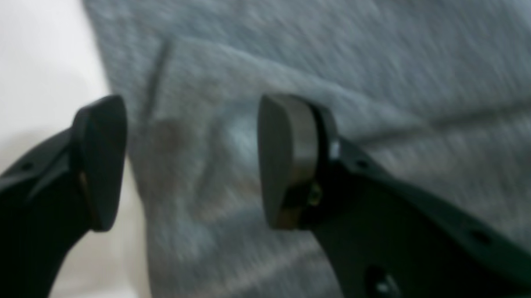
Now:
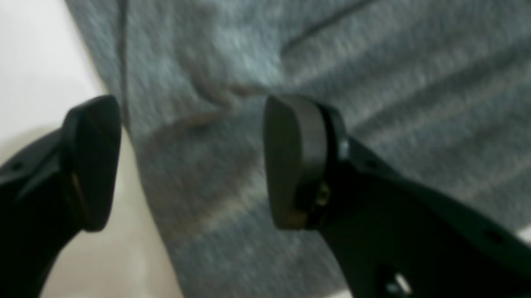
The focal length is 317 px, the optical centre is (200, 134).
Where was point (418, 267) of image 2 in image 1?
on the gripper
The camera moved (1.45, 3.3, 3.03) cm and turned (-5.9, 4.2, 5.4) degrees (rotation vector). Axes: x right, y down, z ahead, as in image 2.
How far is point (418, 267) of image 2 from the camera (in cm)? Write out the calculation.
Match in image 1: it moves with the camera, so can't triangulate
Estimated depth ≈ 6.1 cm
